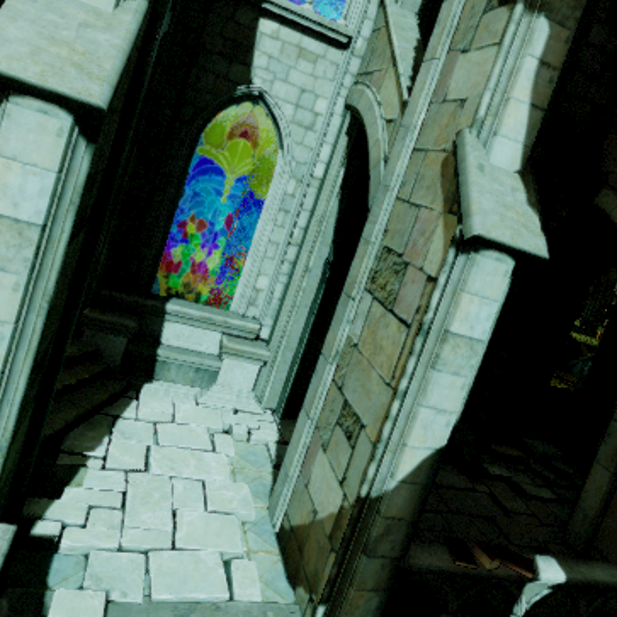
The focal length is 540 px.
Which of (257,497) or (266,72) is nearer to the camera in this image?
(257,497)

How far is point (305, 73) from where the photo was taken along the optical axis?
33.2ft

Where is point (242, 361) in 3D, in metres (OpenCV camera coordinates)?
(-1.27, 0.96, 11.04)

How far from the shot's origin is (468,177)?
5.28 m

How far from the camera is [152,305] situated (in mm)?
10560

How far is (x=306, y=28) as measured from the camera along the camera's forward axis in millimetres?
9793

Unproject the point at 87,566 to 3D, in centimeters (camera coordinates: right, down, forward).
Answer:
(-242, 279, 662)

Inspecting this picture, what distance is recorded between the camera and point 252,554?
775 cm

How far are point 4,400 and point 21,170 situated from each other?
1.95 m

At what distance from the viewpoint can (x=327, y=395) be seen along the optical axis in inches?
306

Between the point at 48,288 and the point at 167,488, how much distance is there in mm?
4516

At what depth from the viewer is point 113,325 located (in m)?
10.2

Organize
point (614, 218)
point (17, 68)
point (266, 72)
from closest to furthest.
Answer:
point (17, 68), point (266, 72), point (614, 218)

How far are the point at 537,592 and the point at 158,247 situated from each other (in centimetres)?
821

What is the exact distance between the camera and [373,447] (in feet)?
20.4

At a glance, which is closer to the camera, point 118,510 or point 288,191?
point 118,510

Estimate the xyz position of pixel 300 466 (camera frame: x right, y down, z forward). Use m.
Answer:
(-0.09, 2.16, 8.03)

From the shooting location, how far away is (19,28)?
3888mm

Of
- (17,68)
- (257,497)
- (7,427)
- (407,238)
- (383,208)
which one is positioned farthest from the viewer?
(257,497)

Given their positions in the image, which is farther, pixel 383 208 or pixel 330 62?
pixel 330 62

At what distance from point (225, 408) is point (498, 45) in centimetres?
814

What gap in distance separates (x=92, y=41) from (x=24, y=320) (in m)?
2.30

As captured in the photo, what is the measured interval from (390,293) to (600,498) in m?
6.44
